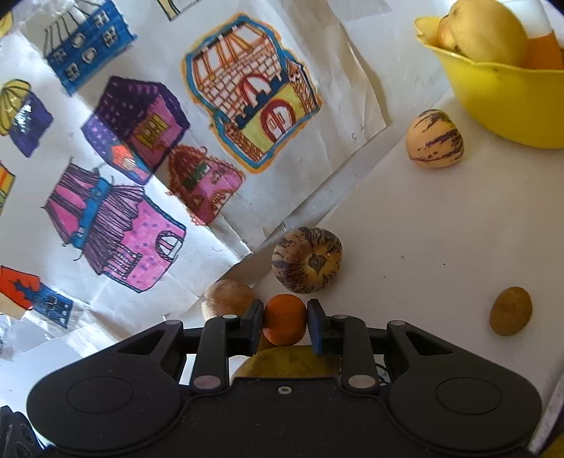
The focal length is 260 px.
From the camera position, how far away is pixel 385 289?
171 millimetres

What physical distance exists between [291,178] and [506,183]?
0.583 feet

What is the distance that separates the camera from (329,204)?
236 mm

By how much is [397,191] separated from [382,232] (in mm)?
42

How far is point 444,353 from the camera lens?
68 mm

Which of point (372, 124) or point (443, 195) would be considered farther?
point (372, 124)

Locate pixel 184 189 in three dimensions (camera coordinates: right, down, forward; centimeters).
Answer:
(-6.8, -3.6, 16.6)

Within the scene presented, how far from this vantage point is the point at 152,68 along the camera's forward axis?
11.9 cm

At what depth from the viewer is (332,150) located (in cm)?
20.9

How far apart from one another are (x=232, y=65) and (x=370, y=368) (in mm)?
177

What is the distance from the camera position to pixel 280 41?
5.63 inches

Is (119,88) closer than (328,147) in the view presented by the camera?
Yes

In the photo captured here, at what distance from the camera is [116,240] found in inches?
6.30

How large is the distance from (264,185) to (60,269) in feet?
0.567

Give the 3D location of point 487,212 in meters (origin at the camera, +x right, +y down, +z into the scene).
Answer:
(0.149, -0.023, 0.152)

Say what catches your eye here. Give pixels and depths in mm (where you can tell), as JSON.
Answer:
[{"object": "striped melon", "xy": [306, 260], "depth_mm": 177}, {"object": "yellow bowl", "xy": [500, 102]}, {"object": "smaller orange", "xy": [284, 319], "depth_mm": 128}]

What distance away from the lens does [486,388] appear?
4.5cm

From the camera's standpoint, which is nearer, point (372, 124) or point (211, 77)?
point (211, 77)
